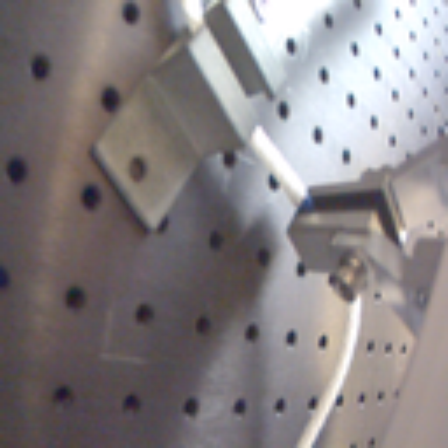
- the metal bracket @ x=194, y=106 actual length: 45 millimeters
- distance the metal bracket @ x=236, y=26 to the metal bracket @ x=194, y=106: 23 millimeters
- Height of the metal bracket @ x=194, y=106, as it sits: 29 millimeters
